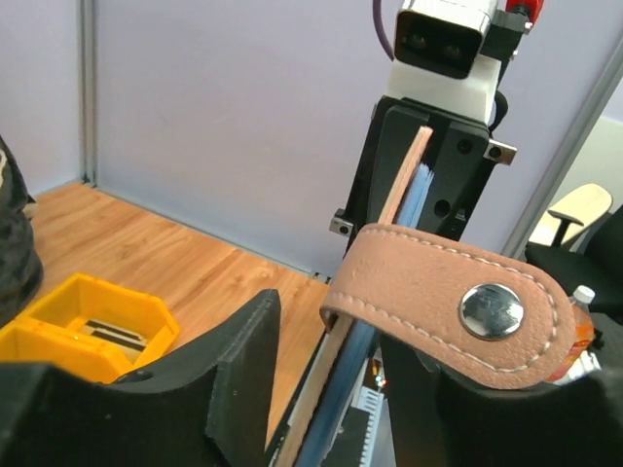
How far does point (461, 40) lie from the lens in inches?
7.56

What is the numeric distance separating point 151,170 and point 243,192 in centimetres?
25.1

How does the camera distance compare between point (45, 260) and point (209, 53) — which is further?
point (209, 53)

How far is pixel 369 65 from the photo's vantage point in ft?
2.633

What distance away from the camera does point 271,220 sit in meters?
1.013

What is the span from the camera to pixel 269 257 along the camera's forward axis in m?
1.057

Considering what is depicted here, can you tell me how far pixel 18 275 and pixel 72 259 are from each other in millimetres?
176

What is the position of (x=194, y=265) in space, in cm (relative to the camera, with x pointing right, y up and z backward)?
(-24.0, -6.5, -87.2)

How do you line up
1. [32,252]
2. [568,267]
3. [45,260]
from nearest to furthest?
[32,252] → [45,260] → [568,267]

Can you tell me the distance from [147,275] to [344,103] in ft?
1.678

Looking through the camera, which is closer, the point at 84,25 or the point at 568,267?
the point at 84,25

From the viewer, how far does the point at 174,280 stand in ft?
2.681

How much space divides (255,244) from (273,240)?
0.051m

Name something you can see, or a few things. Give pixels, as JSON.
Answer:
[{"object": "exposed blue card margin", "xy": [349, 375]}, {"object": "snap strap", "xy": [452, 306]}]

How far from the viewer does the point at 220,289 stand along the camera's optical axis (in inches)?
32.53

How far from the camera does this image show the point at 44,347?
555mm

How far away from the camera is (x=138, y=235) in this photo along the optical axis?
3.001 feet

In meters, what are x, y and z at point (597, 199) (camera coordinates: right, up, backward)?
(1.680, 0.198, -2.392)
